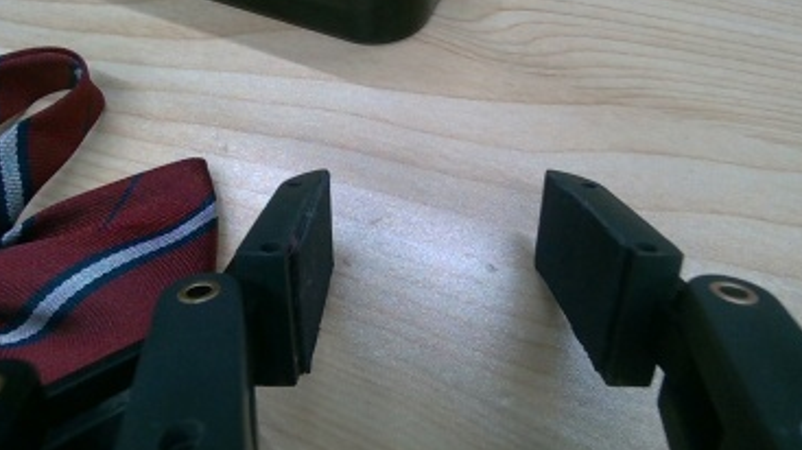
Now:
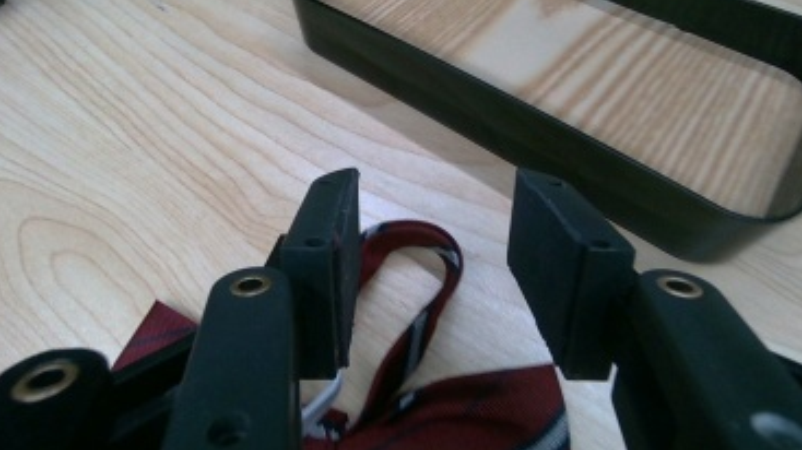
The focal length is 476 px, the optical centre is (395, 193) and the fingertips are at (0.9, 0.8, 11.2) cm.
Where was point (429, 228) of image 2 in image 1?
[52, 52]
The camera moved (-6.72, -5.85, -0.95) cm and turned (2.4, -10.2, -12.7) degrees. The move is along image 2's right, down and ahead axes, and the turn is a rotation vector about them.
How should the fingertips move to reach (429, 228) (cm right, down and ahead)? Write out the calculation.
In image 1: (52, 52)
Lens distortion: small
With the camera's turn undone = (52, 52) rotated by (-2.4, 10.2, 12.7) degrees = (202, 30)
Disparity in x = 202 - 429 = -227 px
Pixels from centre = 202 - 395 = -193 px
Depth = (focal length * move right - pixels from centre * move ahead) / disparity = (476 * (-6.72) - (-193) * (-0.95)) / (-227) = (-3198.72 - 183.35) / (-227) = -3382.07 / (-227) = 14.9 cm
Right of the camera = (x - centre x) * depth / focal length = (429 - 395) * 14.9 / 476 = 1.1 cm
Down from the camera = (y - centre y) * depth / focal length = (228 - 193) * 14.9 / 476 = 1.1 cm
Offset = (right, down, depth) - fingertips = (1.1, 1.1, 14.9) - (0.9, 0.8, 11.2) = (0.2, 0.3, 3.7) cm
Between the fingers? no
